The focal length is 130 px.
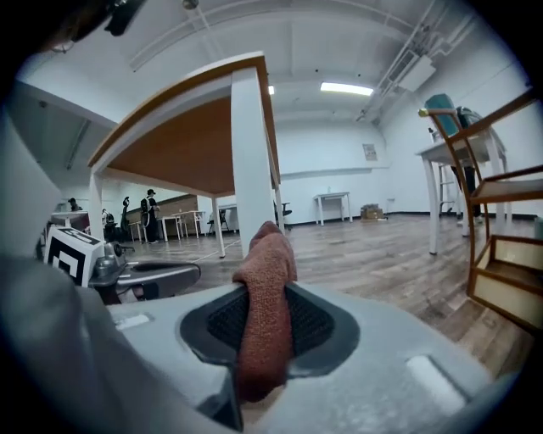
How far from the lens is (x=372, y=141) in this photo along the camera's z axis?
2987 mm

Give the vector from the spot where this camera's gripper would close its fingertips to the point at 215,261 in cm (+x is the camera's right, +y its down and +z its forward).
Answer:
(-58.8, 39.1, 110.3)

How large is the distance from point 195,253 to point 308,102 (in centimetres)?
423.2

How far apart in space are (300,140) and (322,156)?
76.5cm

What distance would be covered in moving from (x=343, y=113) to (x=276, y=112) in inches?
75.69

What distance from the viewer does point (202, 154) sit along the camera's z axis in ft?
1.637

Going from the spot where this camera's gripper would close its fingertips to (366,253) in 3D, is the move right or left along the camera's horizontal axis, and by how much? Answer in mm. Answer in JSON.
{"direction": "right", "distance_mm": 795}

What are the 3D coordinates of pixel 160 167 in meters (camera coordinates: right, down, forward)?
(-0.573, -0.260, 0.503)

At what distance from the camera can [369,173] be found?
3120 mm

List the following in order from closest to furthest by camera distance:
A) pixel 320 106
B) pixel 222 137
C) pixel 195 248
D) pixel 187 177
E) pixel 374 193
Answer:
1. pixel 222 137
2. pixel 187 177
3. pixel 195 248
4. pixel 320 106
5. pixel 374 193

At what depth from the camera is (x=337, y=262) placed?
34.03 inches

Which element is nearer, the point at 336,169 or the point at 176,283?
the point at 176,283

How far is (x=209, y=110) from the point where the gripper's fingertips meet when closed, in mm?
419

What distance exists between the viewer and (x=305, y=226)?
3142mm

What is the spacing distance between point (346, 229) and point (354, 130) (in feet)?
10.584

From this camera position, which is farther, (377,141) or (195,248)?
(377,141)

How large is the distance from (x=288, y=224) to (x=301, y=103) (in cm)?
333.8

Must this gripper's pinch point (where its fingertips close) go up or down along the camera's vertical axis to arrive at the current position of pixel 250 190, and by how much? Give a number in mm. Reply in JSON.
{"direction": "up", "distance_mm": 91}

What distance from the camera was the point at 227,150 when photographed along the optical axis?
20.10 inches

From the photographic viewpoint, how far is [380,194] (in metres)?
3.105

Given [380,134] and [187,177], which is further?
[380,134]

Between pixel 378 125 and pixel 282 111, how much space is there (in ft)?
10.345

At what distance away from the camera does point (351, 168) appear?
10.337 ft

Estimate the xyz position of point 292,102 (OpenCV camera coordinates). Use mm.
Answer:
(501, -3029, 2662)

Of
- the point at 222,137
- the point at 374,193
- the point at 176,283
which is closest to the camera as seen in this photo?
the point at 176,283

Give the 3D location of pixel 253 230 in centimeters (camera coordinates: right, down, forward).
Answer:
(-2.7, 1.7, 17.4)

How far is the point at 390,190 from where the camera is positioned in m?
3.032
